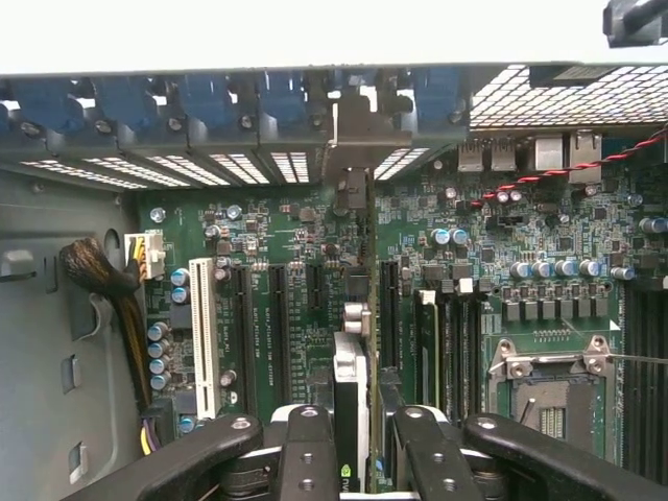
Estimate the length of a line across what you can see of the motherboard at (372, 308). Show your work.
Real span ≈ 27.5 cm
Endpoints: (147, 307), (626, 310)
Span in the image = √((626 - 147)² + (310 - 307)²) = 479 px
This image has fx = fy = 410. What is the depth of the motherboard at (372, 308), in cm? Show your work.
Distance = focal length · real span / span in the image = 410 · 27.5 / 479 = 23.5 cm
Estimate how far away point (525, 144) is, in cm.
21.2
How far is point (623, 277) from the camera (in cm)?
23.1
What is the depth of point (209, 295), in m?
0.217
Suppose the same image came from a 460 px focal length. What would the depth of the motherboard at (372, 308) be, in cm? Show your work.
Distance = focal length · real span / span in the image = 460 · 27.5 / 479 = 26.4 cm
